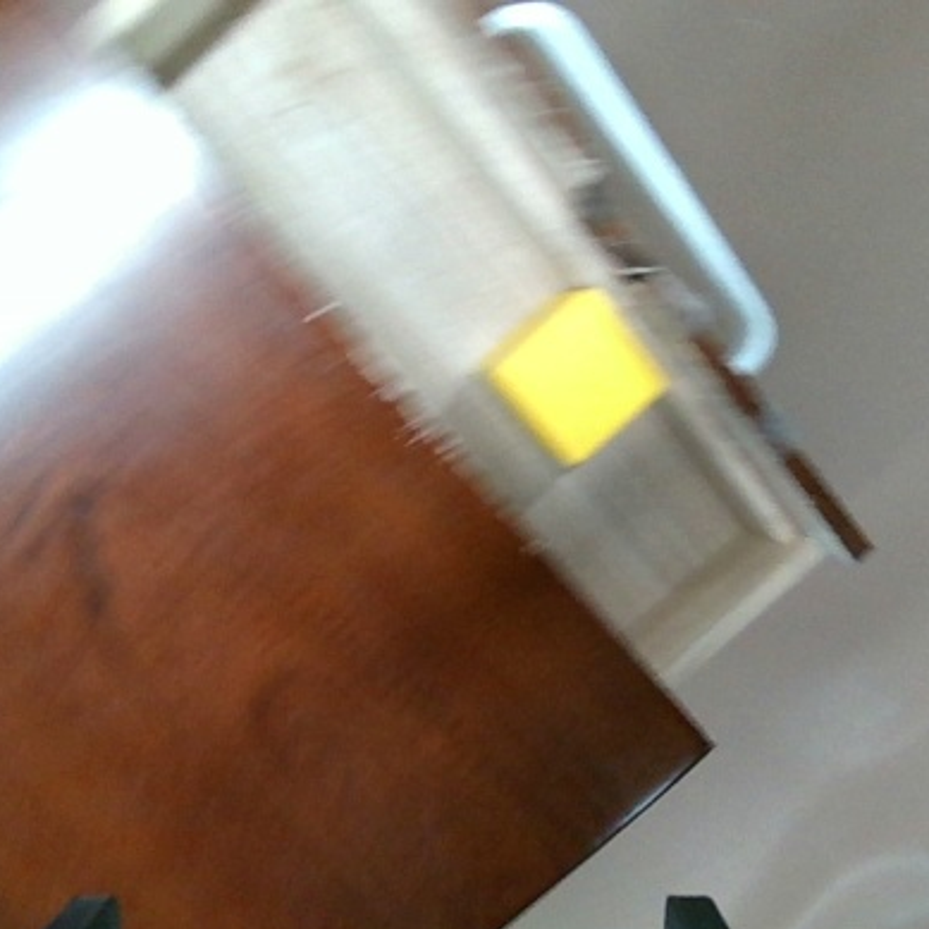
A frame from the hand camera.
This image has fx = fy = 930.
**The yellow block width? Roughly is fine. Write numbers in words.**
five centimetres

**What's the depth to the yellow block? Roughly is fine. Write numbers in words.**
thirty-five centimetres

